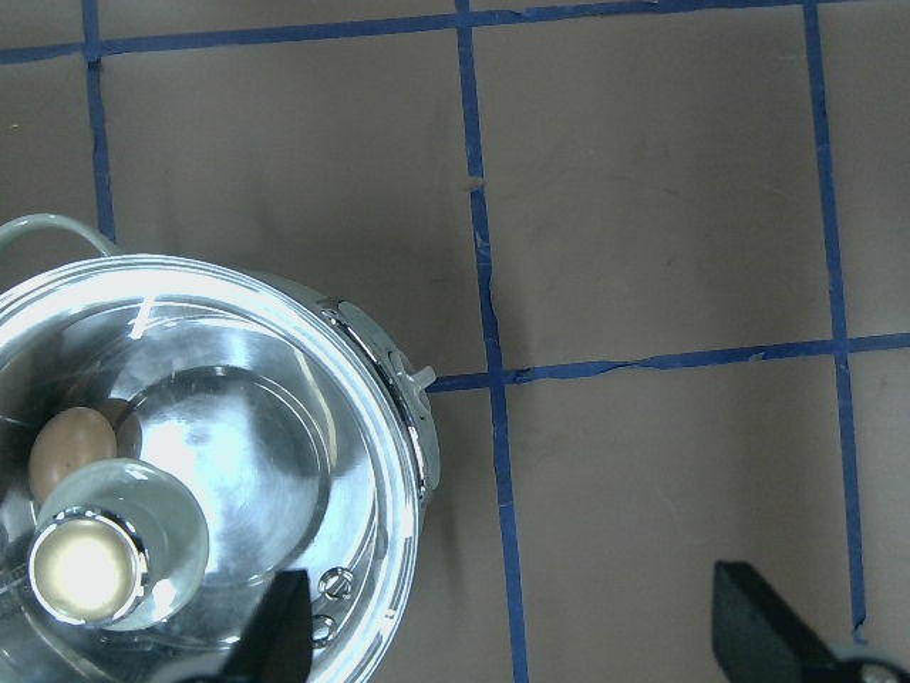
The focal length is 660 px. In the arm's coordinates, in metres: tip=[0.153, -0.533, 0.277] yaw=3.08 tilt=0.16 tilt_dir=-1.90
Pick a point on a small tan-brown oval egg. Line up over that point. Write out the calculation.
Small tan-brown oval egg: at (68, 437)
Where the gripper would land: (460, 449)
Gap right in the image ≈ -0.212 m
Gap up in the image ≈ 0.021 m
Image right, in the arm's axes = (cos(yaw), sin(yaw)) = (cos(3.08), sin(3.08)) = (-0.998, 0.062)
Image up, in the arm's axes = (-sin(yaw), cos(yaw)) = (-0.062, -0.998)
Move = gap right × image right + gap up × image up = -0.212 × (-0.998, 0.062) + 0.021 × (-0.062, -0.998) = (0.210, -0.034) m
Goal = tip + move = (0.153, -0.533) + (0.210, -0.034) = (0.363, -0.567) m
Distance to move = √(0.210² + (-0.034)²) = 0.213 m
Lined up already (within 0.02 m)? 0.213 ≥ 0.02, so no
